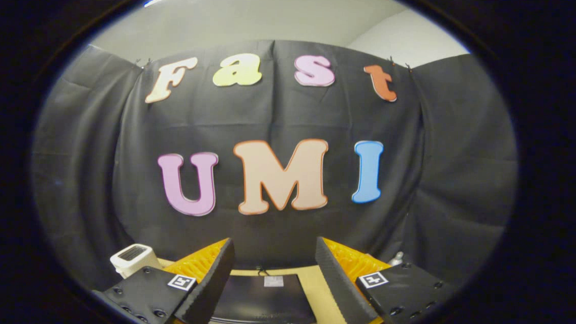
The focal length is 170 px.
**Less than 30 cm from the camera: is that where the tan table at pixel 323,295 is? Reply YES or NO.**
NO

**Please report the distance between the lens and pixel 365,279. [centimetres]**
5.8

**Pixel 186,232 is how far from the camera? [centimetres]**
57.5

